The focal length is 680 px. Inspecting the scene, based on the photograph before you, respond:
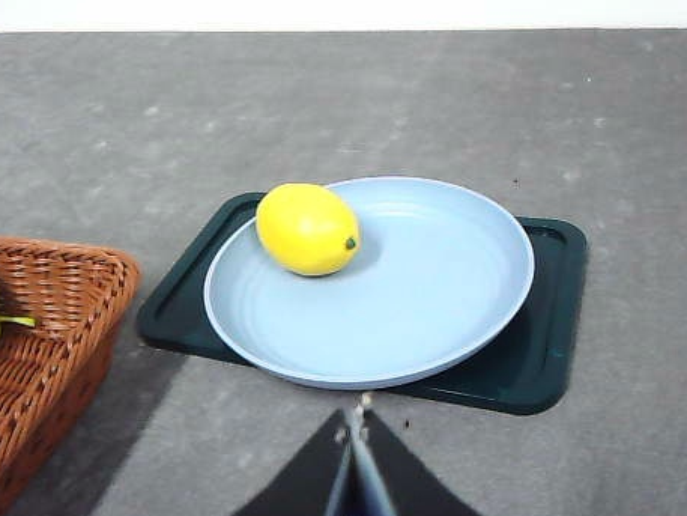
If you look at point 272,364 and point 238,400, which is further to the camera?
point 238,400

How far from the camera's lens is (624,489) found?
0.307 m

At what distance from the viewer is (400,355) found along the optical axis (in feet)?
1.232

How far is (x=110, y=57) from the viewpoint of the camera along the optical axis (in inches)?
31.72

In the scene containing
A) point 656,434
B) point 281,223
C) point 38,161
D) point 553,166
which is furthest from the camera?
point 38,161

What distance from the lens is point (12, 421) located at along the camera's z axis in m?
0.304

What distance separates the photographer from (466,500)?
314mm

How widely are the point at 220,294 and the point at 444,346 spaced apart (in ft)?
0.461

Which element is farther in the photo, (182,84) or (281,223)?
(182,84)

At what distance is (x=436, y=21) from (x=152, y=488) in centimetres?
57.9

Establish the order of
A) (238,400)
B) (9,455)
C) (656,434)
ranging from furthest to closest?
1. (238,400)
2. (656,434)
3. (9,455)

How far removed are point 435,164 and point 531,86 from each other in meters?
0.150

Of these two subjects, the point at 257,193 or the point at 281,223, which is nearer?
the point at 281,223

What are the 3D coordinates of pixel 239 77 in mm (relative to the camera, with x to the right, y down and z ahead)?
(-107, -187, 718)

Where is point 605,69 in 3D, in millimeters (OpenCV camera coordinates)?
(238, -171, 628)

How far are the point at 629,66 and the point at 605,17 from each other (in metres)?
0.091

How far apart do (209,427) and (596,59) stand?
0.502 metres

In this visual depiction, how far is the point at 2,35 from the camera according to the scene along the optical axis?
91.9cm

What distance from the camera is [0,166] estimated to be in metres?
0.631

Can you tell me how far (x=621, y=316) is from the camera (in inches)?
15.37

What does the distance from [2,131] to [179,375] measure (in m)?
0.423

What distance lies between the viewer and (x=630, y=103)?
0.576 meters

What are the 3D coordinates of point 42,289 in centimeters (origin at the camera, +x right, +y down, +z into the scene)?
(-18.2, 1.9, 41.5)
